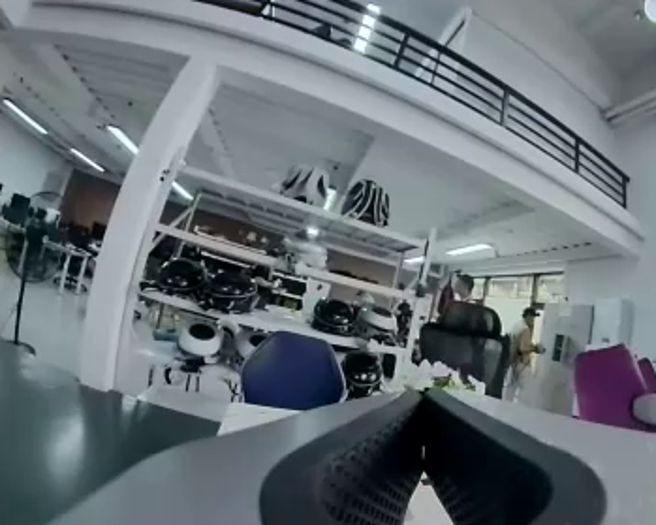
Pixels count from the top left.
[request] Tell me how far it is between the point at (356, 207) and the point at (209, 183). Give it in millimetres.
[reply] 1107 mm
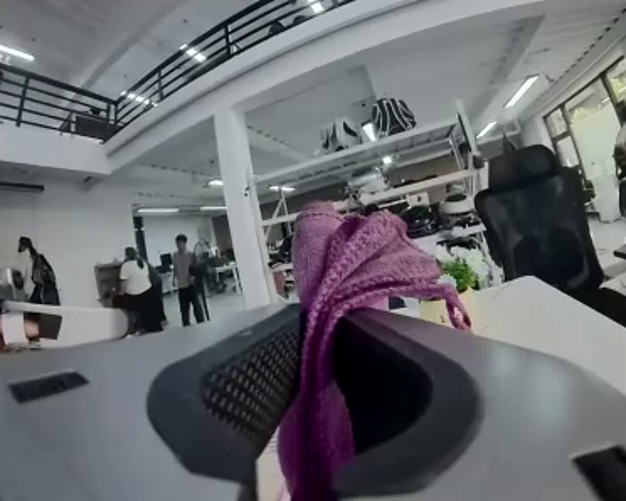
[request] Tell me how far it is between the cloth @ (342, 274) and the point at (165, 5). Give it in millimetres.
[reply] 4962 mm
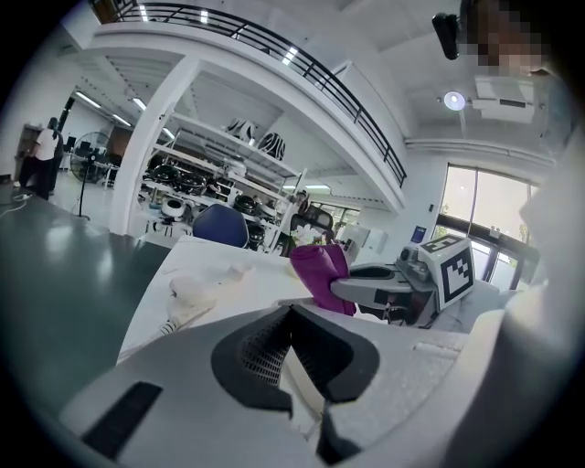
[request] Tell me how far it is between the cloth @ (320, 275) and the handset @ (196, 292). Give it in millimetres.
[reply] 189 mm
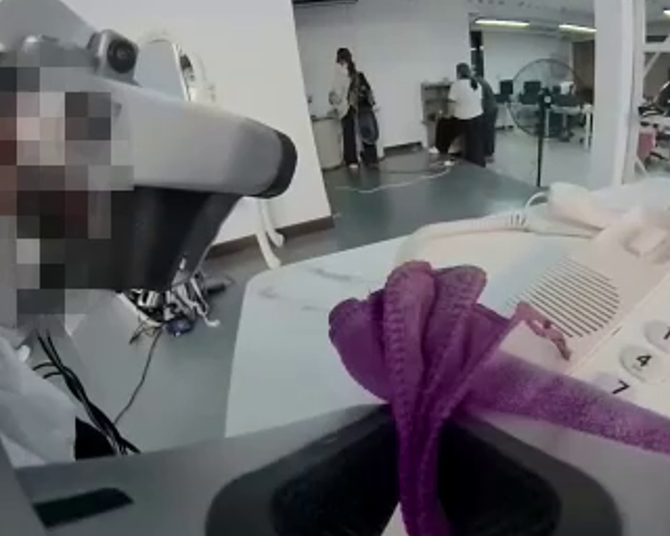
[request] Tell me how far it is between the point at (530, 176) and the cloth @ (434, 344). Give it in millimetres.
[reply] 3640 mm
